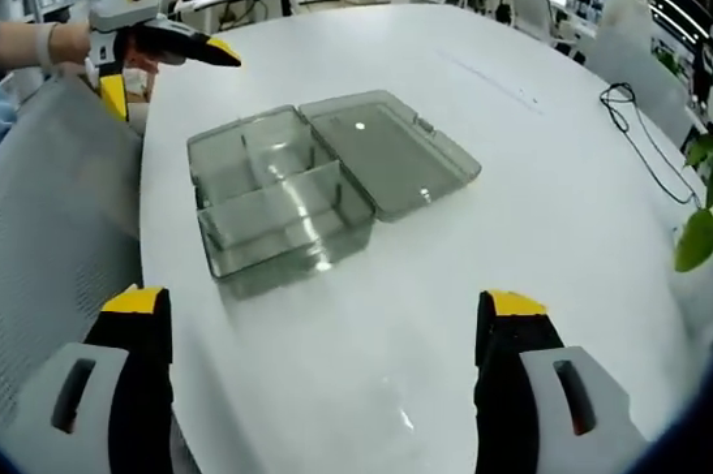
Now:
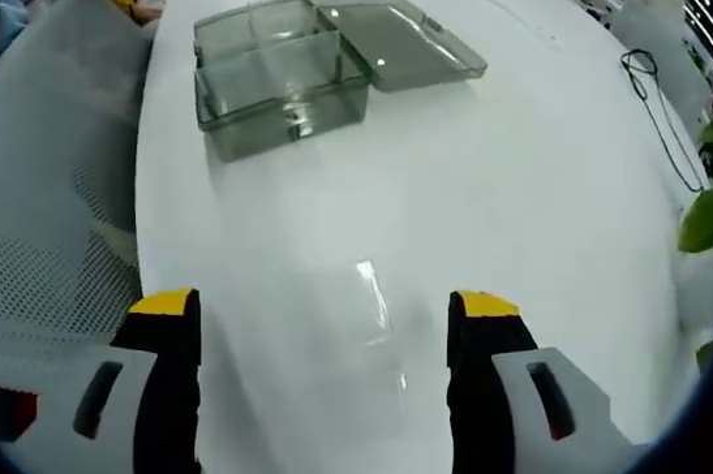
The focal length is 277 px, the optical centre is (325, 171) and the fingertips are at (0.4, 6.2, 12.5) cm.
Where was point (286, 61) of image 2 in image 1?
[287, 196]
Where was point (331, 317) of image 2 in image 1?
[360, 429]
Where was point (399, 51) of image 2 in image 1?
[396, 165]
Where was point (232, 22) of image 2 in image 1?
[225, 138]
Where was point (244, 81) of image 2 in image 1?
[247, 218]
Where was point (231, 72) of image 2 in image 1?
[234, 211]
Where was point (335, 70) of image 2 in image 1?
[336, 195]
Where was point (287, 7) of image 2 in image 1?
[279, 119]
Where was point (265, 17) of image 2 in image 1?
[257, 131]
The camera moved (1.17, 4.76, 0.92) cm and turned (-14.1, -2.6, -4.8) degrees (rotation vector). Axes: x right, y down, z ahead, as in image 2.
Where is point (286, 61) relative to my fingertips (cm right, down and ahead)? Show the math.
In image 1: (287, 196)
Lens distortion: too large to triangulate
Estimated depth ≈ 19.5 cm
Right of the camera ≈ -2.9 cm
Down from the camera ≈ -8.3 cm
Offset = (right, down, depth) - fingertips = (-2.9, -8.3, 19.5) - (0.4, 6.2, 12.5) = (-3.3, -14.5, 7.0) cm
Between the fingers? no
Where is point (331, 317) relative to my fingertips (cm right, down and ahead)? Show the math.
In image 1: (360, 429)
Lens distortion: too large to triangulate
Estimated depth ≈ 13.6 cm
Right of the camera ≈ 0.4 cm
Down from the camera ≈ 7.9 cm
Offset = (right, down, depth) - fingertips = (0.4, 7.9, 13.6) - (0.4, 6.2, 12.5) = (0.0, 1.7, 1.1) cm
Between the fingers? maybe
